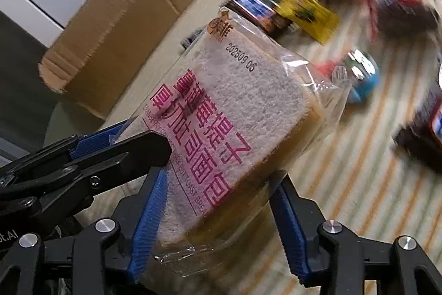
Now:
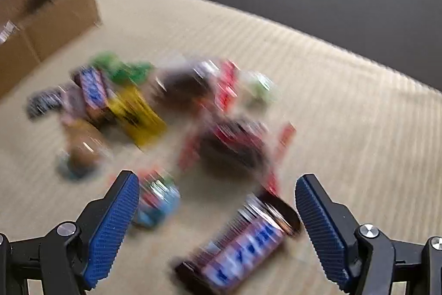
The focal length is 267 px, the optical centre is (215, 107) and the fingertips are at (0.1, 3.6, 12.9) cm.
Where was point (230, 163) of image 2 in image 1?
[411, 32]
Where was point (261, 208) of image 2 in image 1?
out of view
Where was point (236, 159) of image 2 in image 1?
[418, 25]
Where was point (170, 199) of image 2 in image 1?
[374, 73]
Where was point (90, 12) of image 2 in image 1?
out of view
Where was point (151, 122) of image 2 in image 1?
[323, 15]
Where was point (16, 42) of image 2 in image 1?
out of view
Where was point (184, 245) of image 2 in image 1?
[396, 117]
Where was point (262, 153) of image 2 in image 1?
[438, 13]
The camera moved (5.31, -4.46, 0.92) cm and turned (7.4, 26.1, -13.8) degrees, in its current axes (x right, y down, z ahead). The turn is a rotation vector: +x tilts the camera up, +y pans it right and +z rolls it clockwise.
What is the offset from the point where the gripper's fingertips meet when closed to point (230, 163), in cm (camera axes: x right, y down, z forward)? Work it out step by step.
Same point in image 1: (411, 32)
Lens distortion: too large to triangulate
Depth by eye ~ 17.4 cm
Right of the camera = (x - centre x) * depth / focal length = (230 - 215) * 17.4 / 267 = 1.0 cm
Down from the camera = (y - centre y) * depth / focal length = (163 - 107) * 17.4 / 267 = 3.6 cm
From the fingertips = (right, down, depth) - fingertips = (1.0, 3.6, 17.4) - (0.1, 3.6, 12.9) = (0.9, 0.0, 4.5) cm
Would closing now pinch that exact spot? no
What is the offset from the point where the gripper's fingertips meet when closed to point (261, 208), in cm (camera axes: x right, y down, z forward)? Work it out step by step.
Same point in image 1: out of view, so can't triangulate
Depth by eye ~ 15.4 cm
Right of the camera ~ 2.9 cm
Down from the camera ~ 6.2 cm
From the fingertips = (right, down, depth) - fingertips = (2.9, 6.2, 15.4) - (0.1, 3.6, 12.9) = (2.8, 2.6, 2.5) cm
Would closing now pinch that exact spot? no
